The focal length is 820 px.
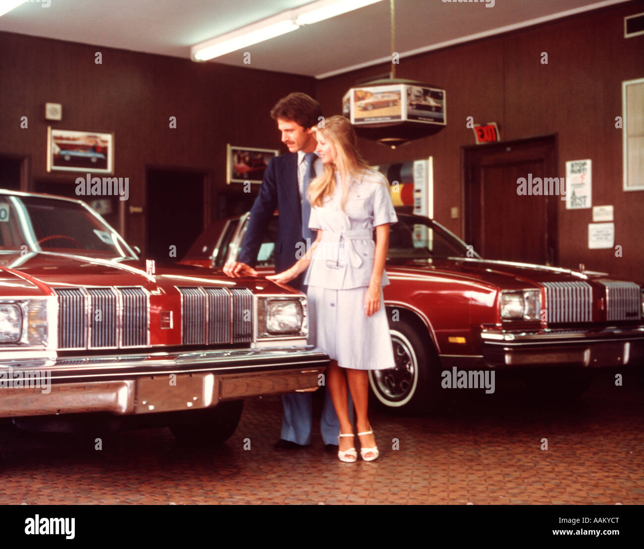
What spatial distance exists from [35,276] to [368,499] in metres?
1.67

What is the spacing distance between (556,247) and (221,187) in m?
4.92

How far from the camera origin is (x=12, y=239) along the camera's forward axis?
4.43 m

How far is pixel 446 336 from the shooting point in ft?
16.7

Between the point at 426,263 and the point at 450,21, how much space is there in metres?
5.02

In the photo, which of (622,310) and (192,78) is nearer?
(622,310)

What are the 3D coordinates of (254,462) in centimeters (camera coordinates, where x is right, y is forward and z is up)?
(-34, 410, -94)

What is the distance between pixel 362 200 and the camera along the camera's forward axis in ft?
13.4

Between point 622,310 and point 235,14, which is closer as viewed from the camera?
point 622,310

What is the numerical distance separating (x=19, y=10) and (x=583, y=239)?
270 inches

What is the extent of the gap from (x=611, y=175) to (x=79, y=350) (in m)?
7.12

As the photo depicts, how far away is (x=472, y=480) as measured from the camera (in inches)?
149

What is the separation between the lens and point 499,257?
34.1ft

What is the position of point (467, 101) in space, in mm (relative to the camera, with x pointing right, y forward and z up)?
(1872, 10531, 2233)

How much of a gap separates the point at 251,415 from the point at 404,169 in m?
6.65

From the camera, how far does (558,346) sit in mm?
4855

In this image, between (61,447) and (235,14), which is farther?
(235,14)

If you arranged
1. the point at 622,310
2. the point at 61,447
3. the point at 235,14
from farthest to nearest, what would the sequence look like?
the point at 235,14, the point at 622,310, the point at 61,447

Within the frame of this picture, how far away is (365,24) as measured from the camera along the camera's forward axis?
9.73 m

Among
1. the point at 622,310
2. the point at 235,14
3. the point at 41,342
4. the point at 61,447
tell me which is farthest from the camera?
the point at 235,14

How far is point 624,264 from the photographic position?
880 centimetres

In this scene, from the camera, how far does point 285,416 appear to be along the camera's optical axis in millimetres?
4457
